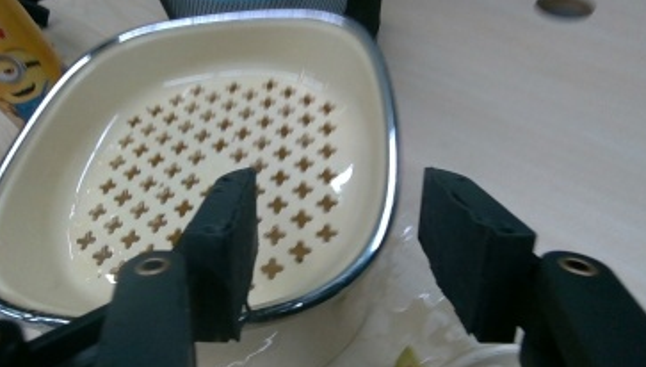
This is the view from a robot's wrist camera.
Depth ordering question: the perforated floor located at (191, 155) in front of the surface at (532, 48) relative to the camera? yes
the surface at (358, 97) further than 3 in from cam yes
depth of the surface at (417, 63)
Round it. 34 cm
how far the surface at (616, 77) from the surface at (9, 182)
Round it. 40 cm
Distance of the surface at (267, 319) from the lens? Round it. 9 cm
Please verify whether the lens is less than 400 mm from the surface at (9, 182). yes
